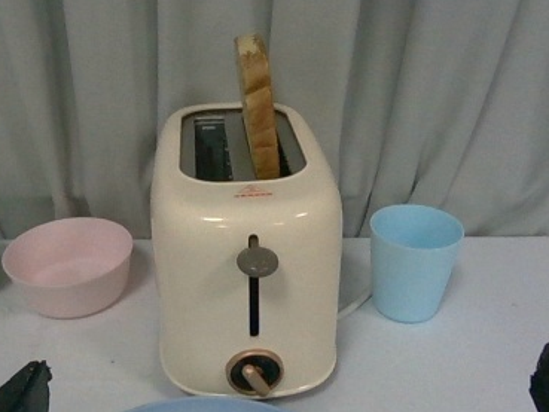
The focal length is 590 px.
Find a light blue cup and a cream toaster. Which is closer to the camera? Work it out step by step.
Light blue cup: pixel (408, 284), depth ≈ 48.4 cm
Cream toaster: pixel (246, 247), depth ≈ 35.9 cm
Comparison: 35.9 < 48.4
Answer: cream toaster
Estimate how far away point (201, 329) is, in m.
0.391
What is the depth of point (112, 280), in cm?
52.0
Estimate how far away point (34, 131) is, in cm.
54.2
